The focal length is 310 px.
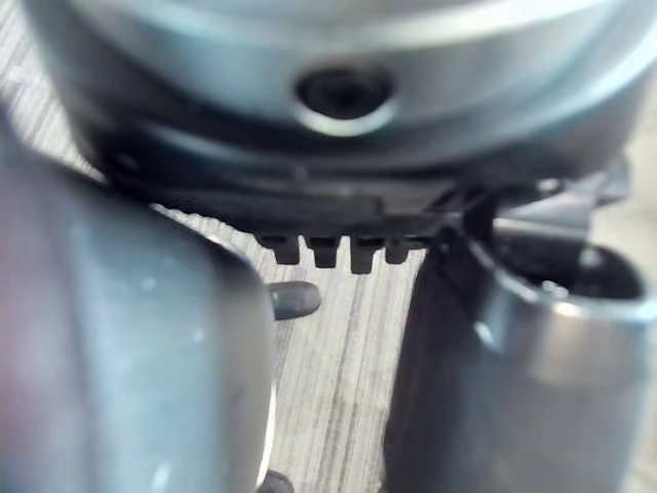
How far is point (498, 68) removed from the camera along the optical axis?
0.135ft

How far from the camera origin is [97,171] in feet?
0.224

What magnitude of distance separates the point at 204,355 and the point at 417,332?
53 mm

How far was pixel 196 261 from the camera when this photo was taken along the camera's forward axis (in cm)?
8.6

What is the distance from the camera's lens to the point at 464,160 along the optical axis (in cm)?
5.0

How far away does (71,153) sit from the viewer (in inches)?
23.86

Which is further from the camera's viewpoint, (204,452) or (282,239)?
(282,239)

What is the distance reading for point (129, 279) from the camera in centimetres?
7.2

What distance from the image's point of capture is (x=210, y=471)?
77mm

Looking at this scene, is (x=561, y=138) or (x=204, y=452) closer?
(x=561, y=138)

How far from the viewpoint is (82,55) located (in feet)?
0.150

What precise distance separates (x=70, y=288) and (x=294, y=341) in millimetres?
539

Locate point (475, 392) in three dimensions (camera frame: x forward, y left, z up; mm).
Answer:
(50, -22, -21)

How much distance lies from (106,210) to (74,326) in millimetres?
27

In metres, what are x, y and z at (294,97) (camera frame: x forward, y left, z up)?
(0.047, 0.007, 0.026)

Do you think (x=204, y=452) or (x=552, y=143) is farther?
(x=204, y=452)

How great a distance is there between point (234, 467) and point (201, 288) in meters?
0.052

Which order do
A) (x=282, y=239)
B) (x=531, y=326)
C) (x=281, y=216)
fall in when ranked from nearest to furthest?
(x=531, y=326) → (x=281, y=216) → (x=282, y=239)

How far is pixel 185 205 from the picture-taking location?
72 mm

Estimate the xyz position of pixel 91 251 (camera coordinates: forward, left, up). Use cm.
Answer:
(6.7, 5.5, 0.3)

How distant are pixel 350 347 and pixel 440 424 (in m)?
0.546

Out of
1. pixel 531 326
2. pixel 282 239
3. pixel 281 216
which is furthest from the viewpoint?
pixel 282 239

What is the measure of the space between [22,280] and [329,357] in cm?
55.2
